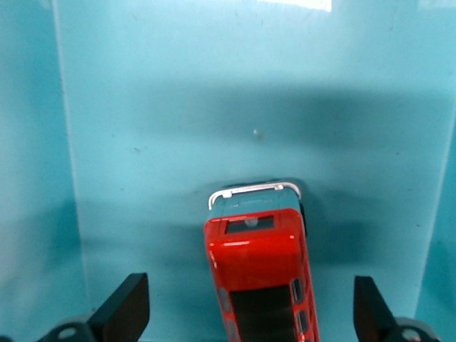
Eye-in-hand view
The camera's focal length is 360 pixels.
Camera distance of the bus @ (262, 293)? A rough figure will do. about 16 centimetres
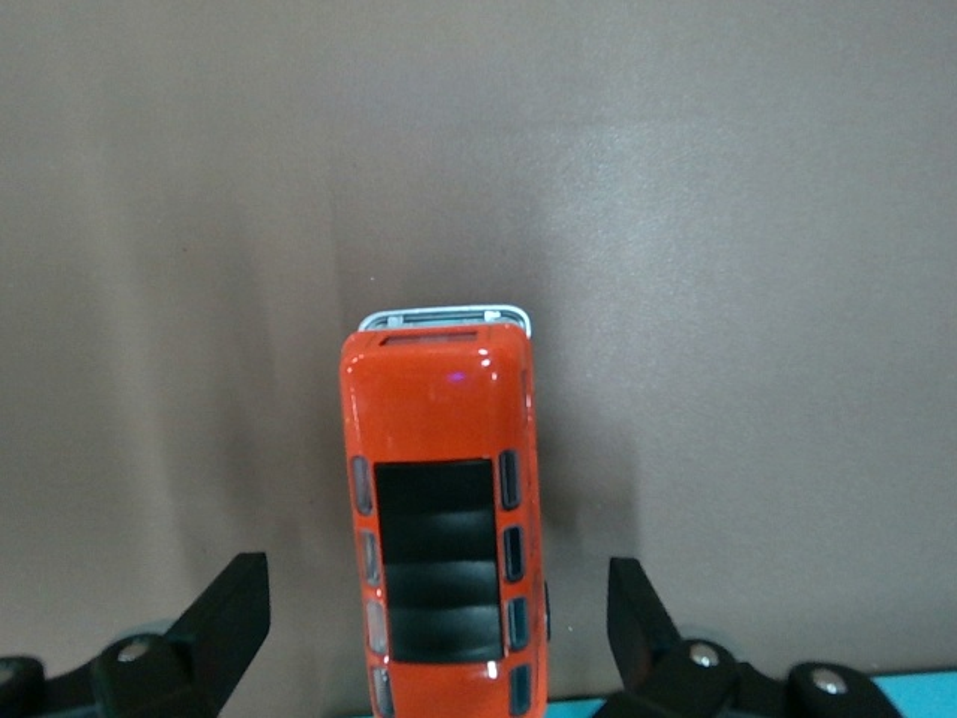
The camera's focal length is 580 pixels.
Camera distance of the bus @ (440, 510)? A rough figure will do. about 13 centimetres
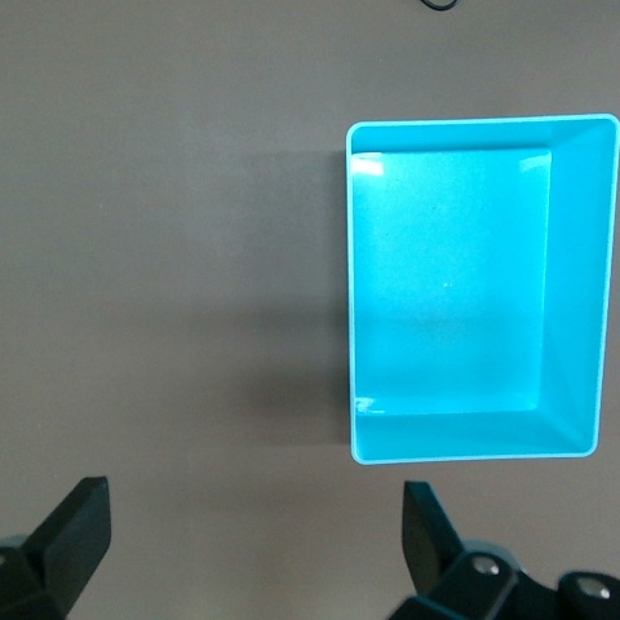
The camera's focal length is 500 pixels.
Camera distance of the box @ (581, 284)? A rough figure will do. about 48 centimetres
